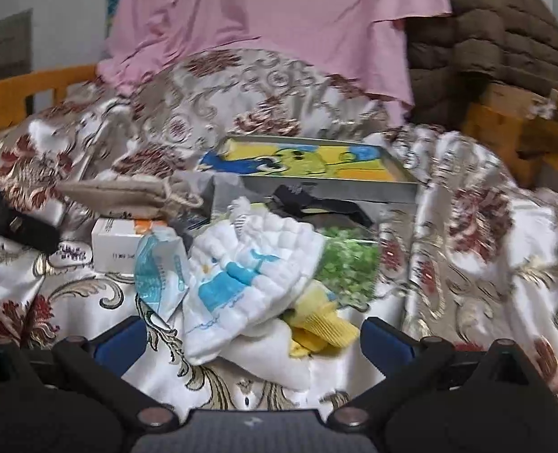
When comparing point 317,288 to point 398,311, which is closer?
point 317,288

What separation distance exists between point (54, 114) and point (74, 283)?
475mm

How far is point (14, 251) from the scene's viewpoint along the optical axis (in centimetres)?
26.0

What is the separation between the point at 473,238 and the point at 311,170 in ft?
1.081

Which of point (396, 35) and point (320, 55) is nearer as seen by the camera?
point (396, 35)

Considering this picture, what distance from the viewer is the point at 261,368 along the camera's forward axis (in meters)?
0.222

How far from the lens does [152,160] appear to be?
0.556m

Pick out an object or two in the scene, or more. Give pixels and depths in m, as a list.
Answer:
- blue-and-white packet (157,272): 0.271 m
- tan drawstring pouch (128,194): 0.309 m
- white carton (117,243): 0.295 m
- brown quilted coat (488,33): 0.575 m
- yellow cloth (317,326): 0.234 m
- cartoon-printed lid (303,160): 0.670 m

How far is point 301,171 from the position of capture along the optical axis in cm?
62.2

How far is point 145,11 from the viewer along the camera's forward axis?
1.031m

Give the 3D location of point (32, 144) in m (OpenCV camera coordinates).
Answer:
(-0.348, -0.123, 0.371)

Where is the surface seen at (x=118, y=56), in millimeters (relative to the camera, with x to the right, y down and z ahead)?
(-540, -597, 949)

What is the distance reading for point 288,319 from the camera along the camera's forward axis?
0.234 metres

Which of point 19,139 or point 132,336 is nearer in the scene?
point 132,336

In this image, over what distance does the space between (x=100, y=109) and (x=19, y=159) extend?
25.5 cm

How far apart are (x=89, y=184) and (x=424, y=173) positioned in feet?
1.778

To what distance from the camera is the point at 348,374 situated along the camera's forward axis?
0.757 feet

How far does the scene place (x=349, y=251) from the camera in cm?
30.8
